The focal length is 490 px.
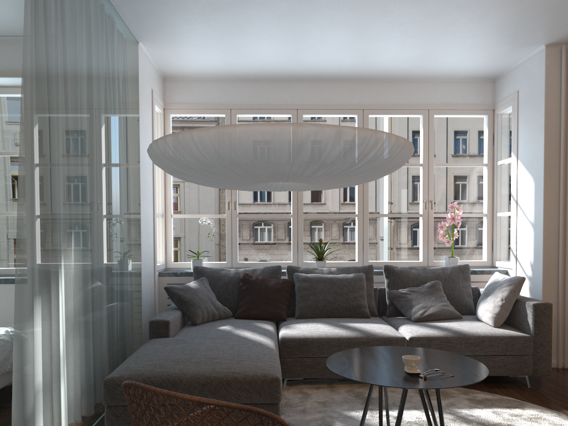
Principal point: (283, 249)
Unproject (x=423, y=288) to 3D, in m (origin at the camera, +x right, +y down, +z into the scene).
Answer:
(1.25, 0.35, 4.40)

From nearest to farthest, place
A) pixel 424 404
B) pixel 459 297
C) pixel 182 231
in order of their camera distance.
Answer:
pixel 424 404, pixel 459 297, pixel 182 231

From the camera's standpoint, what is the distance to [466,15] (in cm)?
364

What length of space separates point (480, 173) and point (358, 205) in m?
50.5

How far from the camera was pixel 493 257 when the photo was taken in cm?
518

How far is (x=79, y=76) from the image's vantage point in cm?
283

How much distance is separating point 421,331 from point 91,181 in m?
2.60

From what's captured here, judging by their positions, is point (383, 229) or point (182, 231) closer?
point (383, 229)

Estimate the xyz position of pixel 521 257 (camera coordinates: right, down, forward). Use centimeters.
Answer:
(224, 7, 463)

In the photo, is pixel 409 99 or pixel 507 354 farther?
pixel 409 99

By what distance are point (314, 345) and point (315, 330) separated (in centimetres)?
17

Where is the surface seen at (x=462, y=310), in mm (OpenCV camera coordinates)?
(1626, 549, 4458)

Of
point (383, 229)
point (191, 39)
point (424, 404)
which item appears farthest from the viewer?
point (383, 229)

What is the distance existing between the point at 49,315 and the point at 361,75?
3.86m

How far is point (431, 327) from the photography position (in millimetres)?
3883

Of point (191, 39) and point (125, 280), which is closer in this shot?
point (125, 280)

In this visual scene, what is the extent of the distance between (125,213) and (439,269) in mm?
2850

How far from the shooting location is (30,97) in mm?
2251

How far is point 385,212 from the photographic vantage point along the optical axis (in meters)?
28.1

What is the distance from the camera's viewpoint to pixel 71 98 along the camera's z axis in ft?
8.92

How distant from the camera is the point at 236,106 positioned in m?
5.08

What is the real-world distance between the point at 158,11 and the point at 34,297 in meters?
2.33

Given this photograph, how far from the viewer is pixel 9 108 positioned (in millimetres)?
2063
